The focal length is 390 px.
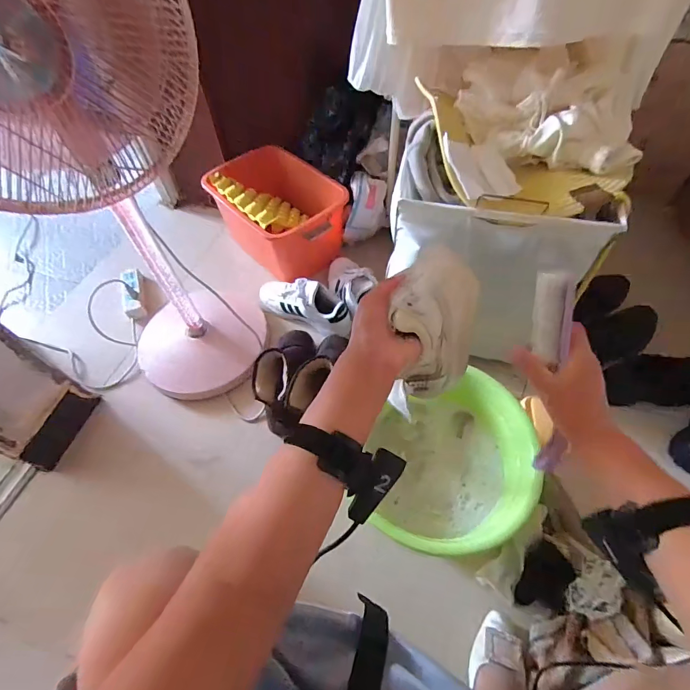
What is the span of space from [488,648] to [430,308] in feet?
1.96

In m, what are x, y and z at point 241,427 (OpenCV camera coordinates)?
(-0.244, 0.194, 0.915)

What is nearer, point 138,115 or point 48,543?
point 138,115

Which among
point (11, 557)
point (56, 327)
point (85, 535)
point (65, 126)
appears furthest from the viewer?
point (56, 327)

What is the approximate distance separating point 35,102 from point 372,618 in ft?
2.22

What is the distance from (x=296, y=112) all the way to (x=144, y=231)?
86.3 centimetres

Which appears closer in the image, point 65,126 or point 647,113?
point 65,126

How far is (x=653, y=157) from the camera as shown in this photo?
129.9 centimetres

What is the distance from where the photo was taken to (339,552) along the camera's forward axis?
641mm

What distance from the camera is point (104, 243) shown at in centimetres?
123.7

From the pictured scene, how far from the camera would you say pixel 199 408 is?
0.93m

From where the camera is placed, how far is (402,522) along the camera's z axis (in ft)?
2.34

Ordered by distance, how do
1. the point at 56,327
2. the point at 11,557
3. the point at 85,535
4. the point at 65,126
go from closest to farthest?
the point at 65,126 < the point at 11,557 < the point at 85,535 < the point at 56,327

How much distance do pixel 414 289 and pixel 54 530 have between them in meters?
0.97

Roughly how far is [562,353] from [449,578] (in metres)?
0.50

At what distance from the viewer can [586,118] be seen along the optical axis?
656 mm

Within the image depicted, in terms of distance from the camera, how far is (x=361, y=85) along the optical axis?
2.510 ft

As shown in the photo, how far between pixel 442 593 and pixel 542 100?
87.2 cm

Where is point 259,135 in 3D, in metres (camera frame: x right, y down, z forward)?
(-0.304, -0.749, 1.378)

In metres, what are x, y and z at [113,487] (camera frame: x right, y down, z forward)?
(-0.551, 0.339, 0.918)

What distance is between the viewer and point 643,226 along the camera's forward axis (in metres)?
1.37

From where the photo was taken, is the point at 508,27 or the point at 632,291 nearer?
the point at 508,27

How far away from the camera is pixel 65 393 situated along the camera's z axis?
2.828 ft
